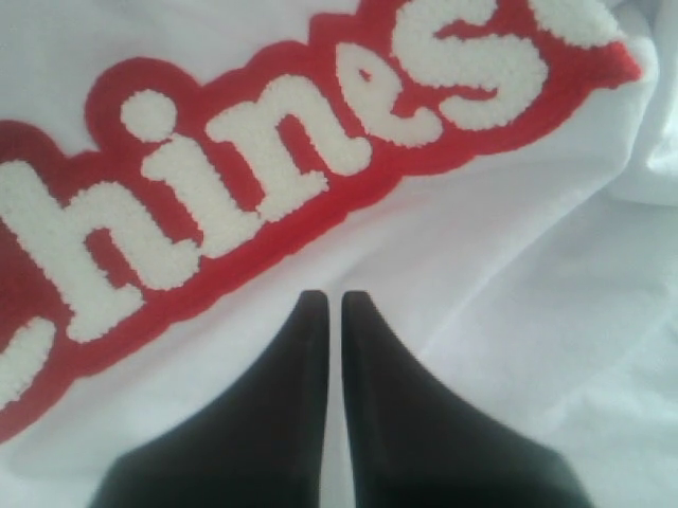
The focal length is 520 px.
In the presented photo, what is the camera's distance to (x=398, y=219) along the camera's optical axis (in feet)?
0.621

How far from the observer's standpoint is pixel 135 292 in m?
0.171

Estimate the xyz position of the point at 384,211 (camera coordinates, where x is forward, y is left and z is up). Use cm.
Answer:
(18.8, -1.7, 0.6)

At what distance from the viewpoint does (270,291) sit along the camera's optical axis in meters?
0.182

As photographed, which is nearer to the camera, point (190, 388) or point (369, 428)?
point (369, 428)

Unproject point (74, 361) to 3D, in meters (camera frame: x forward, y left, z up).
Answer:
(0.168, 0.084, -0.042)

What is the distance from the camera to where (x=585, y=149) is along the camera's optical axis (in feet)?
0.638

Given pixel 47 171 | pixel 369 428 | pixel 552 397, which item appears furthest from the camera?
pixel 552 397

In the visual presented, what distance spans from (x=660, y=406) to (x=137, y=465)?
231 mm

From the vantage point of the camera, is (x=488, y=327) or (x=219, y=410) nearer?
(x=219, y=410)

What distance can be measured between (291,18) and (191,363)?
122mm

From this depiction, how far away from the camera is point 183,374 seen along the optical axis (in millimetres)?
180

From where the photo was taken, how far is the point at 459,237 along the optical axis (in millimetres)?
195

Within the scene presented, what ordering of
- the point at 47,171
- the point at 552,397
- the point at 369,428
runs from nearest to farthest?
the point at 369,428, the point at 47,171, the point at 552,397

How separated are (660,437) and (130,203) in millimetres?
228

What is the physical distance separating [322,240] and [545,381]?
10.7 centimetres

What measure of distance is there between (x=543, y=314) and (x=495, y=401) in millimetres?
39

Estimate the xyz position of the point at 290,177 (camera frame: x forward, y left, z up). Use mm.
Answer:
(178, 16, 18)

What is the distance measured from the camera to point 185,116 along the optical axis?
172mm

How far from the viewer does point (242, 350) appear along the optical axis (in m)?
0.183

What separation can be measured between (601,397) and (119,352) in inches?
7.29

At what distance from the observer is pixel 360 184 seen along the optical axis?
18.4 cm
